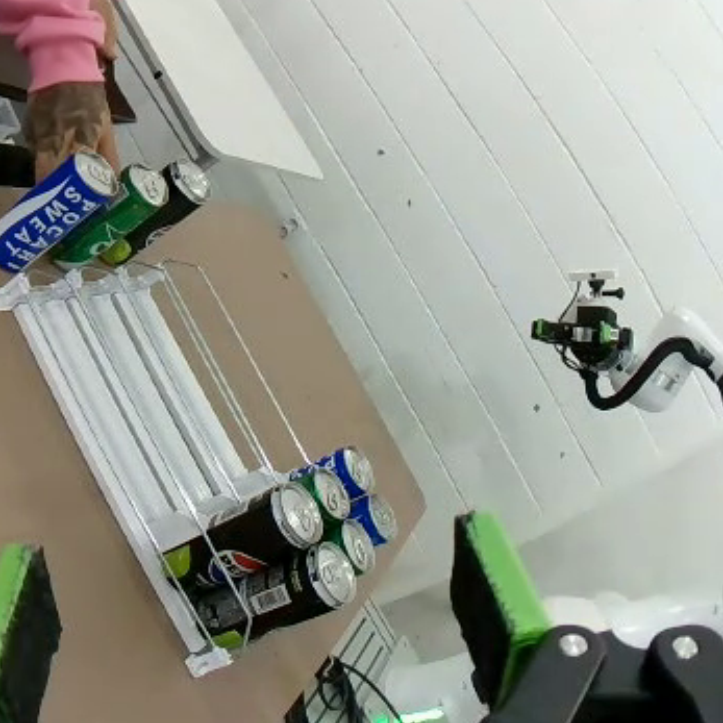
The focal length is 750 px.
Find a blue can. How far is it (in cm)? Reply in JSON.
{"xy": [48, 213], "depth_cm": 63.6}
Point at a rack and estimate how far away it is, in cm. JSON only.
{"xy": [167, 438], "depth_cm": 72.9}
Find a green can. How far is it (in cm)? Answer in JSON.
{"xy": [144, 196], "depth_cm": 69.1}
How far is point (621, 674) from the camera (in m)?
0.09
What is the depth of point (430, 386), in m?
2.13
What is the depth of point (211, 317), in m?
0.95
